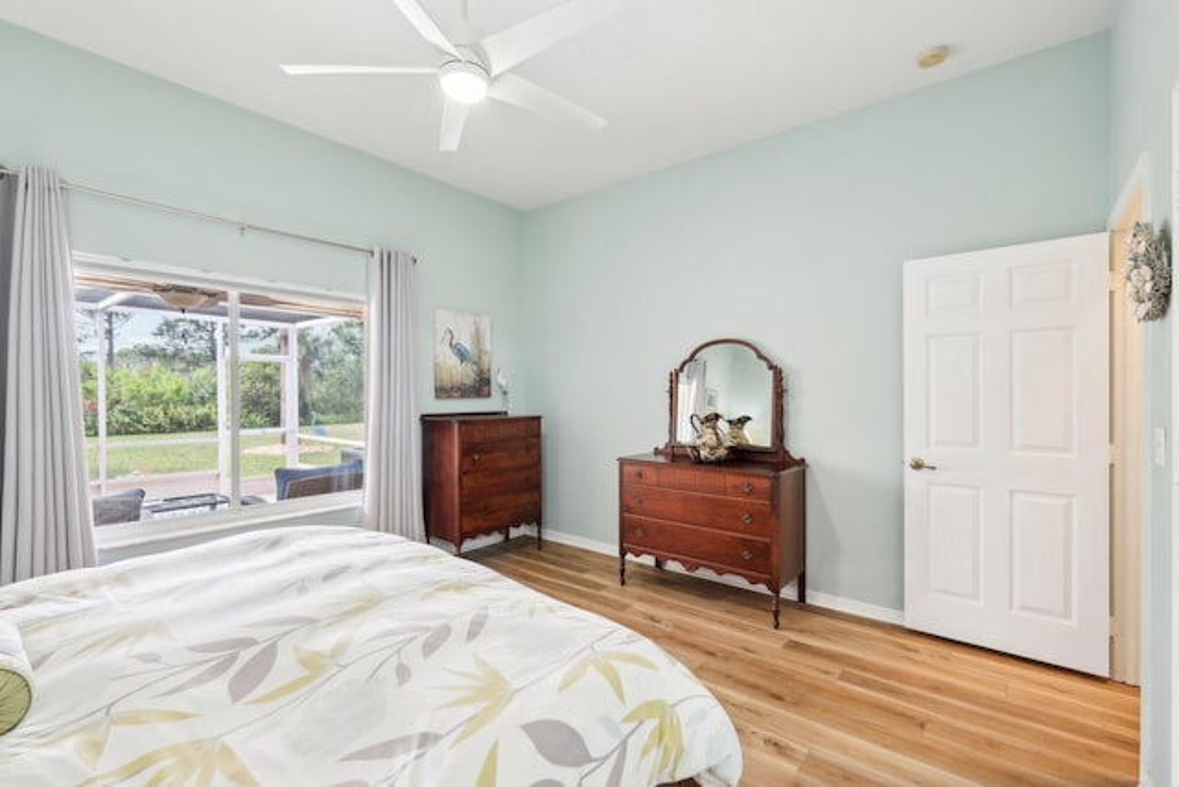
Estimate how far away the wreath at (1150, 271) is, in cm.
154.0
